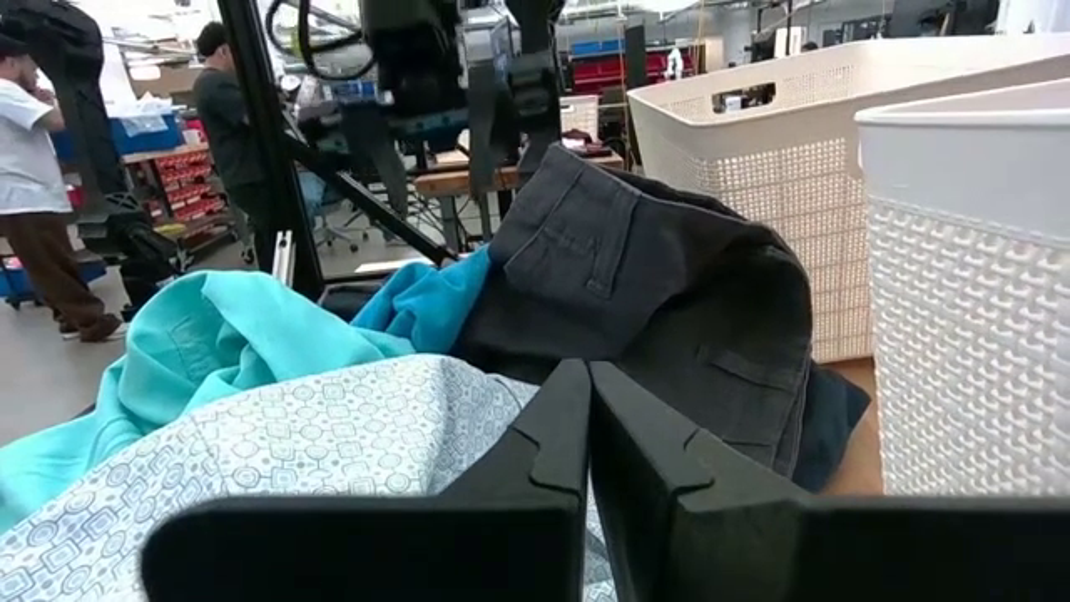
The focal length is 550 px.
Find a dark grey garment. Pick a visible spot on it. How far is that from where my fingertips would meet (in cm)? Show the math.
Where the fingertips would meet: at (588, 397), depth ≈ 10.9 cm
Dark grey garment: at (641, 281), depth ≈ 34.8 cm
Ahead = object depth − fingertip depth = 34.8 − 10.9 = 23.9 cm
Right of the fingertips ≈ 5.7 cm
Down from the fingertips ≈ -3.3 cm
Straight-line distance = √(ahead² + right² + down²) = √(23.9² + 5.7² + (-3.3)²) = 24.8 cm
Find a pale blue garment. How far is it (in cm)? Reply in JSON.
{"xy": [377, 428], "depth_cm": 20.3}
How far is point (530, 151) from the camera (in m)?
0.40
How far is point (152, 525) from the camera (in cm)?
15.8
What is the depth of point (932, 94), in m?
0.35
